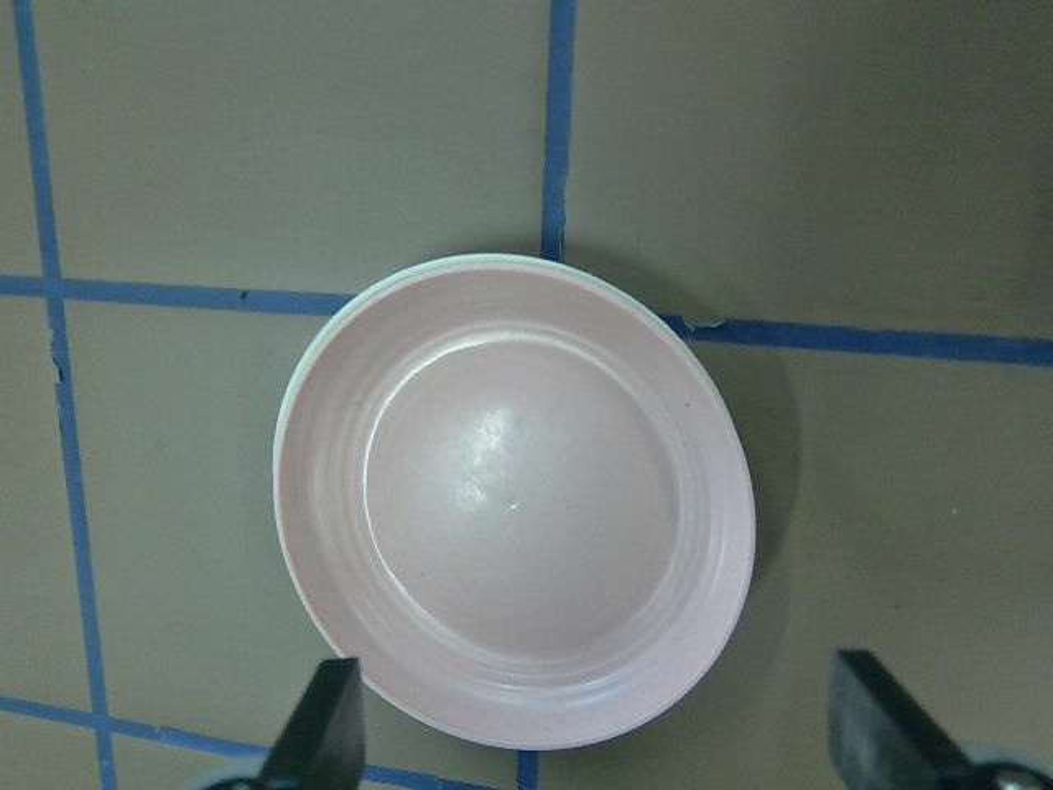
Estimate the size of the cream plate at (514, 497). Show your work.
Actual size: about 20.6 cm
Opposite edges: (514, 257), (514, 746)
Size in pixels = 746 - 257 = 489 px
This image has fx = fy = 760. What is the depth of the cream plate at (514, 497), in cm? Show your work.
Depth = focal length * actual size / size in pixels = 760 * 20.6 / 489 = 32.0 cm
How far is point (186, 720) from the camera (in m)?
0.414
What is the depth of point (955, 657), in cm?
32.0
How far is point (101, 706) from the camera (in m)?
0.424
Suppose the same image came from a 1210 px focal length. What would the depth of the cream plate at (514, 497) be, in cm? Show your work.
Depth = focal length * actual size / size in pixels = 1210 * 20.6 / 489 = 51.0 cm
